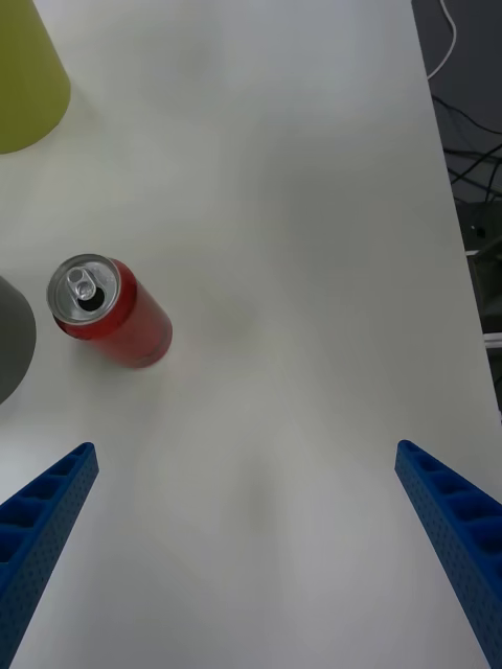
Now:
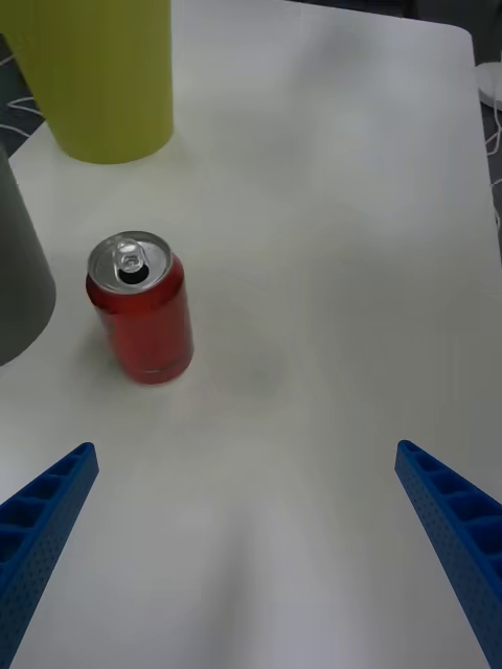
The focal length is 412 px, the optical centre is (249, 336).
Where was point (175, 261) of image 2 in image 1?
[122, 272]
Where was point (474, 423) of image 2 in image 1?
[433, 311]
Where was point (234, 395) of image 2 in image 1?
[220, 353]
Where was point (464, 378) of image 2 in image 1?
[419, 271]
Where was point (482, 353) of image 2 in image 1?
[432, 241]
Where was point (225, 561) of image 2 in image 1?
[253, 489]
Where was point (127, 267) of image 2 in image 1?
[82, 294]
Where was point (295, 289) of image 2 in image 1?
[245, 231]
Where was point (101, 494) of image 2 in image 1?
[139, 470]
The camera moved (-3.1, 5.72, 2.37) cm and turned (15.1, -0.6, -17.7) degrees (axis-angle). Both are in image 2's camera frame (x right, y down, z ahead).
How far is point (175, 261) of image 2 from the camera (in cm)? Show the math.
Match in image 1: (122, 272)
Lens distortion: small
Without the rotation = (122, 272) rotated by (-15.1, 0.6, 17.7) degrees = (137, 345)
Disparity in y = 345 - 261 = 84 px
Pixels from centre = 345 - 336 = 9 px
Depth = (focal length · move down - pixels from centre · move ahead) / disparity = (412 · 5.72 - 9 · 2.37) / 84 = (2356.64 - 21.33) / 84 = 2335.31 / 84 = 27.8 cm
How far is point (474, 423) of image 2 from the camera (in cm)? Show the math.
Match in image 1: (433, 311)
Lens distortion: small
Without the rotation = (433, 311) rotated by (-15.1, 0.6, 17.7) degrees = (427, 480)
Disparity in y = 480 - 423 = 57 px
Pixels from centre = 480 - 336 = 144 px
Depth = (focal length · move down - pixels from centre · move ahead) / disparity = (412 · 5.72 - 144 · 2.37) / 57 = (2356.64 - 341.28) / 57 = 2015.36 / 57 = 35.4 cm
